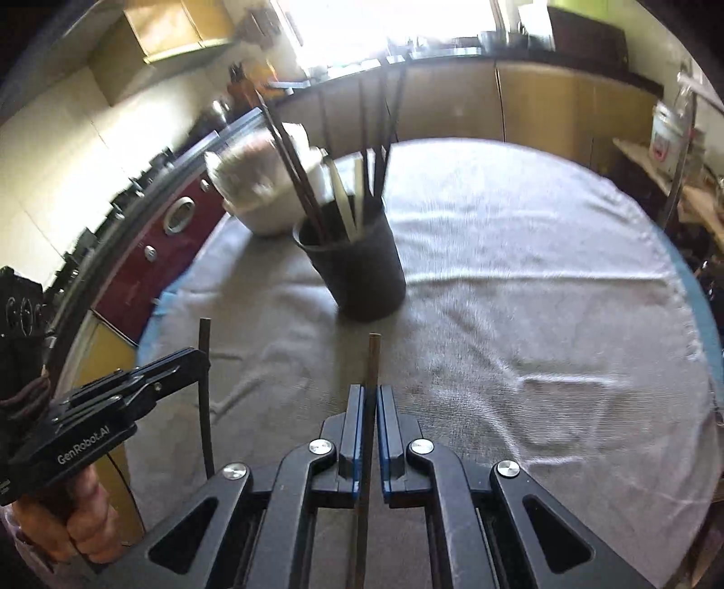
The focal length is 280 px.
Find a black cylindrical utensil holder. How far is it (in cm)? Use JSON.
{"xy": [363, 275], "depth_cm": 22.6}
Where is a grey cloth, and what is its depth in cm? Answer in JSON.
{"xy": [541, 340], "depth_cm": 21.1}
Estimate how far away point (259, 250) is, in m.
0.42
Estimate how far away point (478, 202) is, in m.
0.34
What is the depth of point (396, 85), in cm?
71.6
